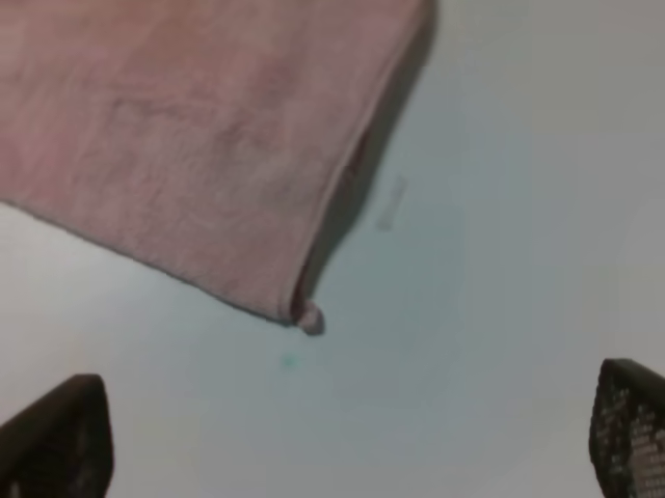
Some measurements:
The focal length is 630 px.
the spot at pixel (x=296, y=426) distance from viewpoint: 389mm
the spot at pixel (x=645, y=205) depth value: 433mm
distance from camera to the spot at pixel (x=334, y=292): 411mm
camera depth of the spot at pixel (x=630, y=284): 418mm
